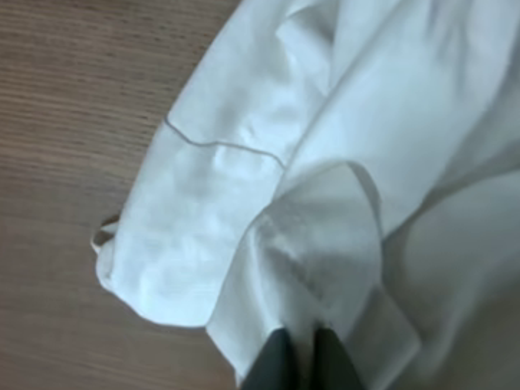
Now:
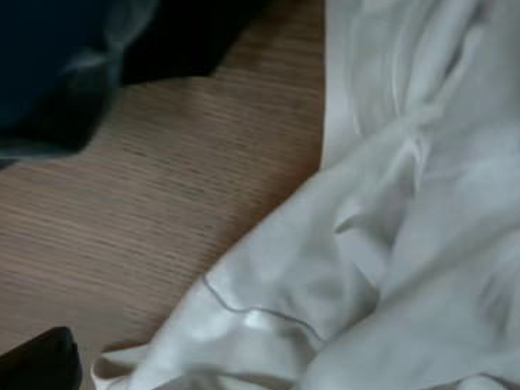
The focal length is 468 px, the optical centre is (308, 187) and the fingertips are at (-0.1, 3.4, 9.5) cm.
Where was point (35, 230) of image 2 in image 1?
[10, 109]
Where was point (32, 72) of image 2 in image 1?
out of view
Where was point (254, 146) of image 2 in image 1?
out of view
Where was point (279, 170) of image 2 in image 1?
[228, 4]
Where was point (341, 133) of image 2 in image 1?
out of view
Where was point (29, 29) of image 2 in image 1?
out of view
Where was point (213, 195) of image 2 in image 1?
[170, 42]
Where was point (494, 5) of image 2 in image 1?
out of view
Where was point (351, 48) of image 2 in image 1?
out of view
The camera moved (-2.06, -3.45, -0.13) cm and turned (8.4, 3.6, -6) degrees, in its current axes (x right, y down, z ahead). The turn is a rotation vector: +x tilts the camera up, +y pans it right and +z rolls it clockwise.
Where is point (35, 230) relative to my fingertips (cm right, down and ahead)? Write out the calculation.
In image 1: (10, 109)
Lens distortion: small
With the camera's turn undone = (10, 109) rotated by (-8.4, -3.6, 6) degrees = (-20, 144)
Parallax in y = 144 - 230 = -86 px
Pixels from centre = 144 - 187 = -43 px
Depth = (focal length * move down - pixels from centre * move ahead) / parallax = (468 * (-3.45) - (-43) * (-0.13)) / (-86) = (-1614.6 - 5.59) / (-86) = -1620.19 / (-86) = 18.8 cm
Right of the camera ≈ -11.1 cm
Down from the camera ≈ 1.8 cm
From the fingertips = (right, down, depth) - fingertips = (-11.1, 1.8, 18.8) - (-0.1, 3.4, 9.5) = (-11.0, -1.6, 9.3) cm
Between the fingers? no
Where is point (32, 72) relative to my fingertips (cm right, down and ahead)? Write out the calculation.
In image 1: out of view, so can't triangulate
Depth by eye ≈ 8.6 cm
Right of the camera = (x - centre x) * depth / focal length = (32 - 308) * 8.6 / 468 = -5.1 cm
Down from the camera = (y - centre y) * depth / focal length = (72 - 187) * 8.6 / 468 = -2.1 cm
From the fingertips = (right, down, depth) - fingertips = (-5.1, -2.1, 8.6) - (-0.1, 3.4, 9.5) = (-5.0, -5.5, -0.9) cm
Between the fingers? no
